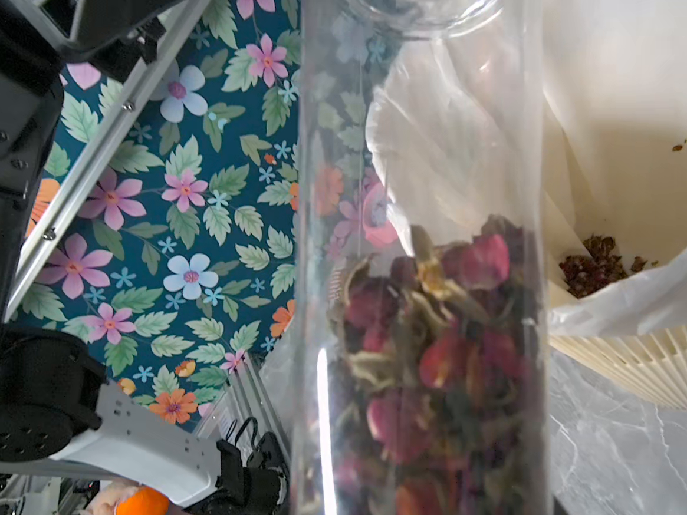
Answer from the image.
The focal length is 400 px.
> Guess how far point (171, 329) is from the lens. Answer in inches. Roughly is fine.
I'd estimate 32 in.
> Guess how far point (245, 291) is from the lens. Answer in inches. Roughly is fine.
I'd estimate 33 in.
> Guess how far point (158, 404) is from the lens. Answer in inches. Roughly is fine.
I'd estimate 34 in.
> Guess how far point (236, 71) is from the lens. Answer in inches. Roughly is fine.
I'd estimate 28 in.
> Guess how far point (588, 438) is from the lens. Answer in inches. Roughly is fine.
I'd estimate 14 in.
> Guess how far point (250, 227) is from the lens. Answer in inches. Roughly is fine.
I'd estimate 31 in.
